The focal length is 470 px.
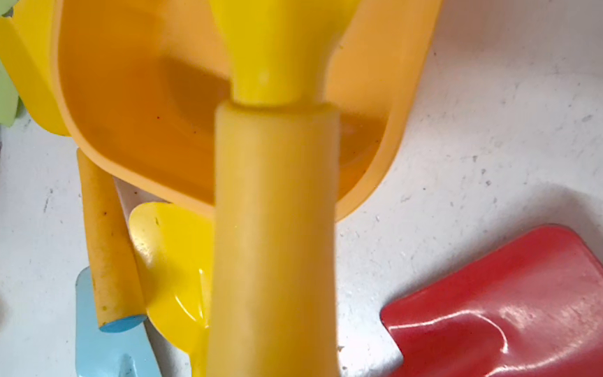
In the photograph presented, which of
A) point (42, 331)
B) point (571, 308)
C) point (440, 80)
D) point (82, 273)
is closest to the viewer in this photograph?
point (571, 308)

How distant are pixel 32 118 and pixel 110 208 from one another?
8.8 centimetres

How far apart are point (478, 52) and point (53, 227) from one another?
0.917 ft

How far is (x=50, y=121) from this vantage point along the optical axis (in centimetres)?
29.2

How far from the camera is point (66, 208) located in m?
0.307

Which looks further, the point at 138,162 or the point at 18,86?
the point at 18,86

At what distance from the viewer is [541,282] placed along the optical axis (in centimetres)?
19.4

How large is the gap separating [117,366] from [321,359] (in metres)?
0.265

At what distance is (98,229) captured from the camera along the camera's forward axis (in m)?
0.256

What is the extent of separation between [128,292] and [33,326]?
0.134 m

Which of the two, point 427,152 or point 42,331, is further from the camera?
point 42,331

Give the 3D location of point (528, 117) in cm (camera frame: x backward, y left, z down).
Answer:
(-20.1, -9.4, -2.8)

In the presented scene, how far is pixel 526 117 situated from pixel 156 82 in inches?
7.42

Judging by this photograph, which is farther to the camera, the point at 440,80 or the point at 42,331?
the point at 42,331

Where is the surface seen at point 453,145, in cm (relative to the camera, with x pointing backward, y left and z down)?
(-21.3, -6.7, -1.8)

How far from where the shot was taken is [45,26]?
0.285m

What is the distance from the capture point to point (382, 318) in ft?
0.745

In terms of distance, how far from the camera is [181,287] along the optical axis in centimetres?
26.8

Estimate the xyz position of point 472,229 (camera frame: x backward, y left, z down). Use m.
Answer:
(-0.214, -0.075, 0.017)

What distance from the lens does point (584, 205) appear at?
0.645 ft

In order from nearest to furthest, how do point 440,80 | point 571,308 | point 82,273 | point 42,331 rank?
point 571,308 → point 440,80 → point 82,273 → point 42,331

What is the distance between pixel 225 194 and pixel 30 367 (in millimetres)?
350

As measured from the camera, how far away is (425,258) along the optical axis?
0.223 metres
